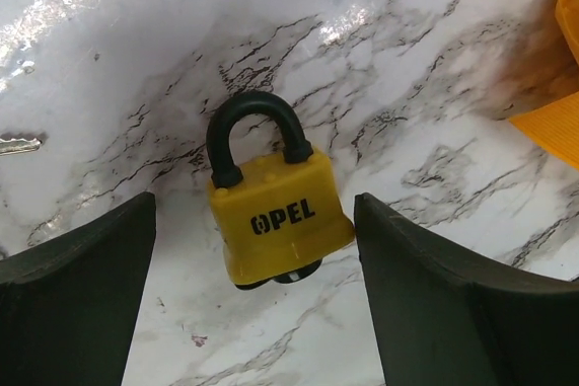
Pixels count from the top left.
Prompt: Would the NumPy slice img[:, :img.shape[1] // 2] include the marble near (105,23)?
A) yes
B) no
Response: A) yes

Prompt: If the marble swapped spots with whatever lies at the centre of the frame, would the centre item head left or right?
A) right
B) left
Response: B) left

